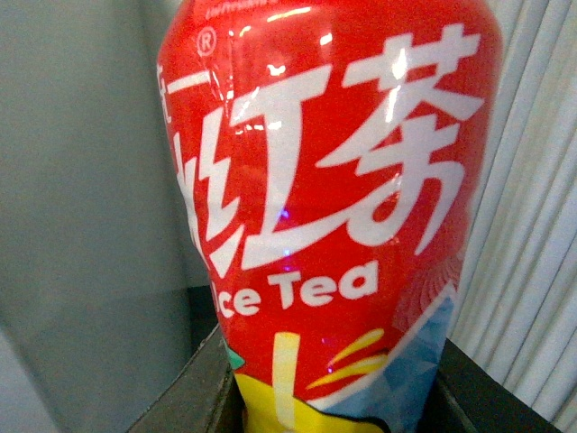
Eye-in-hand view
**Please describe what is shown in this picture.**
The picture shows a close view of a predominantly red iced tea container with large white Chinese characters, positioned between dark gripper fingers, with a plain grey surface on the left and a pale ribbed surface on the right.

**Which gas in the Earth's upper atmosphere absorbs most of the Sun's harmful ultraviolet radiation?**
Ozone absorbs most of the Sun's harmful ultraviolet radiation.

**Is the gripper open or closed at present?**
Partly open, around an object

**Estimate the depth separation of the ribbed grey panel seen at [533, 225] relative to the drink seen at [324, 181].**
391 mm

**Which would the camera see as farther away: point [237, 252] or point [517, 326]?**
Point [517, 326]

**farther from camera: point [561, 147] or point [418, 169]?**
Point [561, 147]

